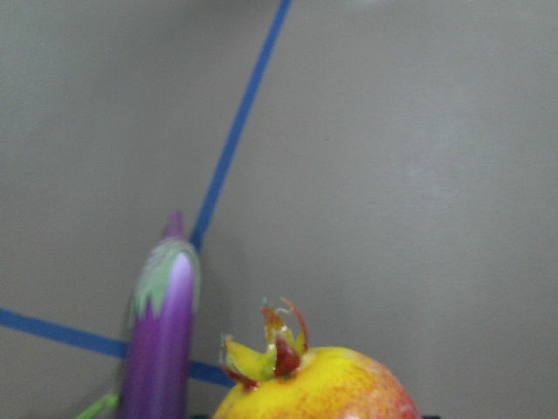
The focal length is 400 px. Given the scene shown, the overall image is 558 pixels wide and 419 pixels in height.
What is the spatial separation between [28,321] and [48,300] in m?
0.016

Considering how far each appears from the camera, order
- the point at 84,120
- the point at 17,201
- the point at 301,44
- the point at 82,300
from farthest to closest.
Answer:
the point at 301,44
the point at 84,120
the point at 17,201
the point at 82,300

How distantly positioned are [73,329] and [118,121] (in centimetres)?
16.2

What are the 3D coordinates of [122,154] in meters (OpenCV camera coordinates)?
(-0.121, -0.041, 0.309)

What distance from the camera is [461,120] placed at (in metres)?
0.340

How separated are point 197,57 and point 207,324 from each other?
230 mm

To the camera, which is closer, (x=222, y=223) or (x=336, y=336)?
(x=336, y=336)

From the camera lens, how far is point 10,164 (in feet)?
0.985

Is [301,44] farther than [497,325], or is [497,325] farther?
[301,44]

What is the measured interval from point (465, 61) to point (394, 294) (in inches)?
9.12

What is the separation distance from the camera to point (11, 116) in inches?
12.60

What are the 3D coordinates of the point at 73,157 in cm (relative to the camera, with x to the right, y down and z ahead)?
(-15.6, -3.8, 30.6)

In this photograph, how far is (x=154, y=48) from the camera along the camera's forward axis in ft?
1.173

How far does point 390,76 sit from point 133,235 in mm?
253

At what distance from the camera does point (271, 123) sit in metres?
0.333

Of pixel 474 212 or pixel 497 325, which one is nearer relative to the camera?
pixel 497 325

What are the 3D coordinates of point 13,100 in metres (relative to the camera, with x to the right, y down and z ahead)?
(-0.217, -0.087, 0.327)

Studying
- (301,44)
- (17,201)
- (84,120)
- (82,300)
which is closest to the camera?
(82,300)

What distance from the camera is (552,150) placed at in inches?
12.93

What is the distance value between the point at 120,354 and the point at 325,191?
0.583 ft

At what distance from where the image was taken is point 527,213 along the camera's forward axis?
303 millimetres

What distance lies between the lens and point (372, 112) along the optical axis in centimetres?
34.1

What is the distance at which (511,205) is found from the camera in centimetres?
30.6
